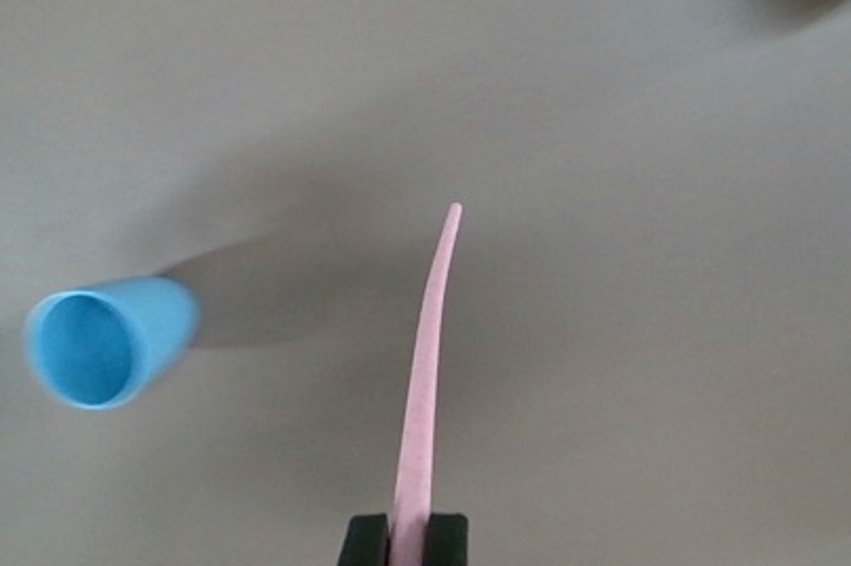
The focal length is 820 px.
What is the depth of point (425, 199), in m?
0.570
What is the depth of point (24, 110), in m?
0.600
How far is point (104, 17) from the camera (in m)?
0.579
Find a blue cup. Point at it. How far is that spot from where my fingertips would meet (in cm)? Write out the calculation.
Where the fingertips would meet: pixel (407, 558), depth ≈ 16.4 cm
Blue cup: pixel (102, 341), depth ≈ 57.7 cm
Ahead = object depth − fingertip depth = 57.7 − 16.4 = 41.3 cm
Right of the fingertips ≈ -24.4 cm
Down from the fingertips ≈ -0.3 cm
Distance = √(ahead² + right² + down²) = √(41.3² + (-24.4)² + (-0.3)²) = 48.0 cm
